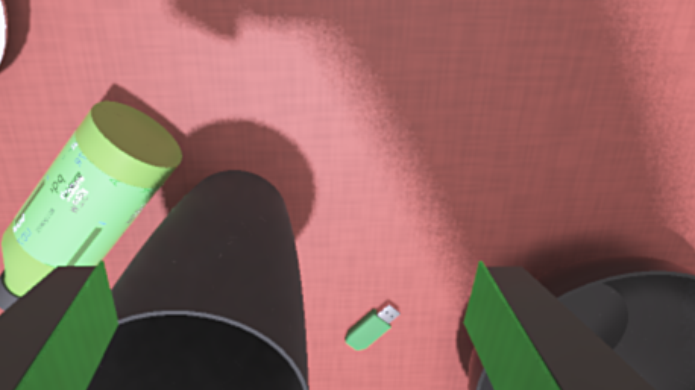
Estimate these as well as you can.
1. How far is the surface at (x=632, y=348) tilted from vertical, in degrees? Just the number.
64
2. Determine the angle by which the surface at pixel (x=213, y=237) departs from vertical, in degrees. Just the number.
3
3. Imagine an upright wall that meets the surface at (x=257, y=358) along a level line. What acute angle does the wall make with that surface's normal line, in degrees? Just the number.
87
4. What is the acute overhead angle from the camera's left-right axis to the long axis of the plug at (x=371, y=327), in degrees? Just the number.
45
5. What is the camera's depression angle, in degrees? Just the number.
63
